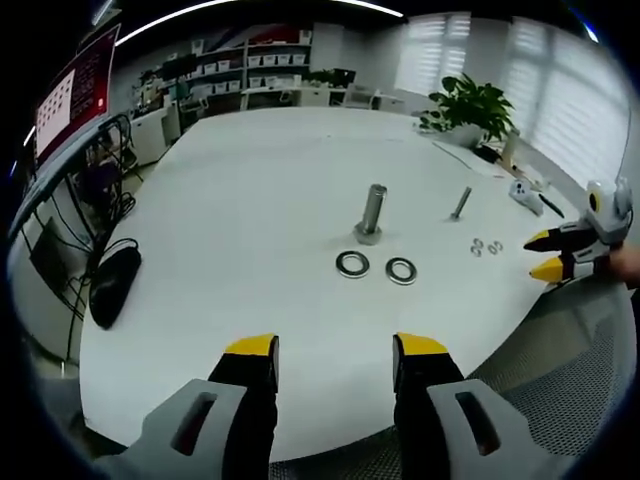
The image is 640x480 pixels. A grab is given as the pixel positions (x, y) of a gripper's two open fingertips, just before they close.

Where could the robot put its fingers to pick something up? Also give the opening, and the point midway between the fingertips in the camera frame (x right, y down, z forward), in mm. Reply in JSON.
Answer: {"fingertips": [[357, 217], [389, 207]], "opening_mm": 48, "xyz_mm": [47, -35, 230]}

